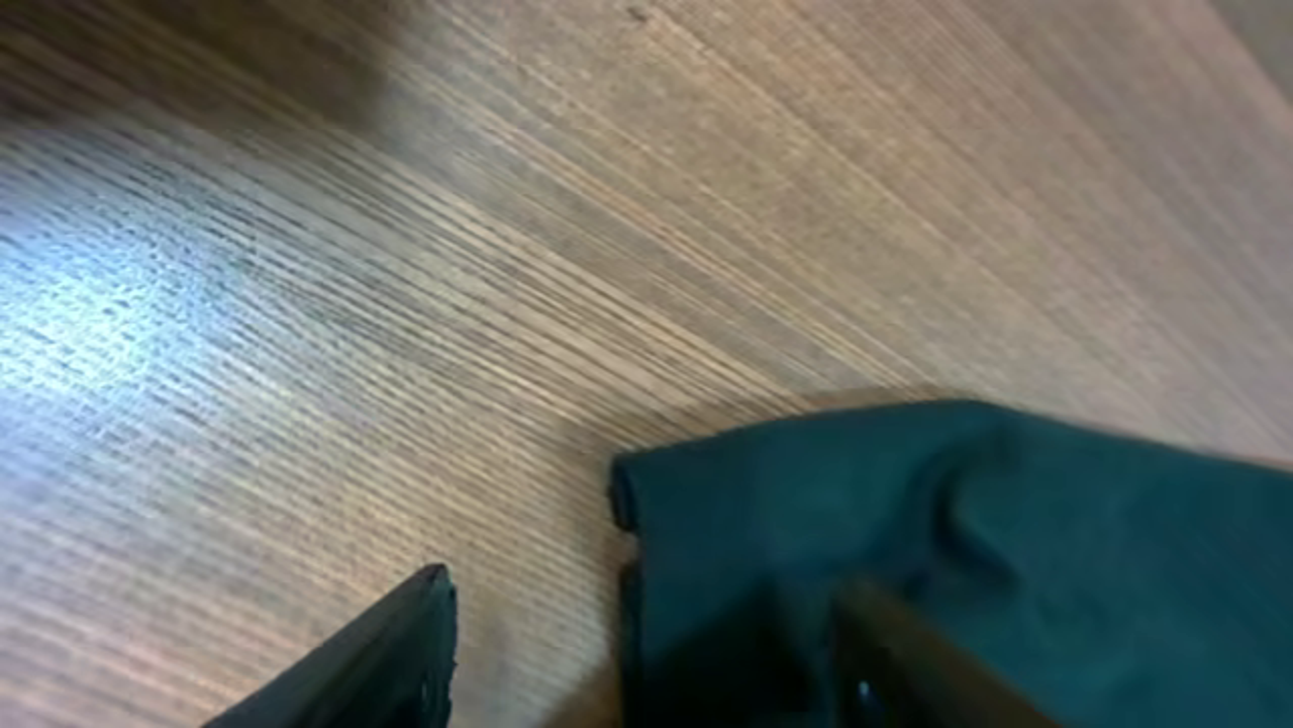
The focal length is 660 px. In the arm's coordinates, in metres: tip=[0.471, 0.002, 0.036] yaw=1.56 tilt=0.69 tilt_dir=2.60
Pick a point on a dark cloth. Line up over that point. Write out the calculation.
Dark cloth: pixel (1083, 547)
Going straight down, the gripper lands at: (553, 548)
Offset right in the image ~ 0.165 m
Offset up in the image ~ -0.006 m
Image right, in the arm's axes = (cos(yaw), sin(yaw)) = (cos(1.56), sin(1.56)) = (0.011, 1.000)
Image up, in the arm's axes = (-sin(yaw), cos(yaw)) = (-1.000, 0.011)
Move = offset right * image right + offset up * image up = 0.165 * (0.011, 1.000) + (-0.006) * (-1.000, 0.011) = (0.008, 0.165) m
New position = tip + move = (0.471, 0.002) + (0.008, 0.165) = (0.479, 0.167) m
Length of the move = sqrt(0.008**2 + 0.165**2) = 0.165 m
Lined up before moving (within 0.02 m)? 0.165 >= 0.02, so no
